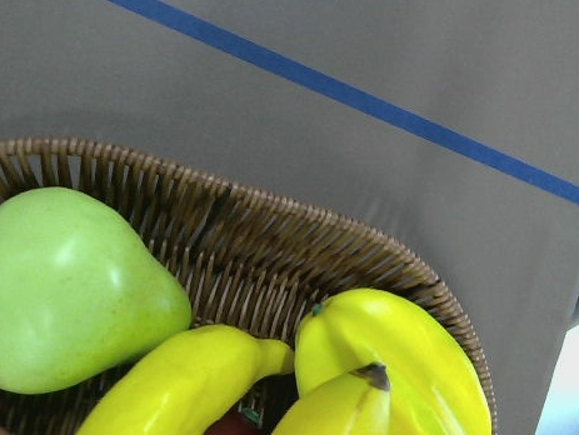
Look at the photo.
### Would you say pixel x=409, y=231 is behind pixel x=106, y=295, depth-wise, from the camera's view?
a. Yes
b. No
a

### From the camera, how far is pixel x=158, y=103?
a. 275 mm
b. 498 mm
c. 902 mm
a

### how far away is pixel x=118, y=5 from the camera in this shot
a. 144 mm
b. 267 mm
b

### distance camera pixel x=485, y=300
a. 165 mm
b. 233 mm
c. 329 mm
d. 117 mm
c

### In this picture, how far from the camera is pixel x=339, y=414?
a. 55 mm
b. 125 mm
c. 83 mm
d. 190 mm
d

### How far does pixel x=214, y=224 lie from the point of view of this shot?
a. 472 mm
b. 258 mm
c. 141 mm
b

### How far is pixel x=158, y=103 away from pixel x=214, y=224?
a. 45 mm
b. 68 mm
b

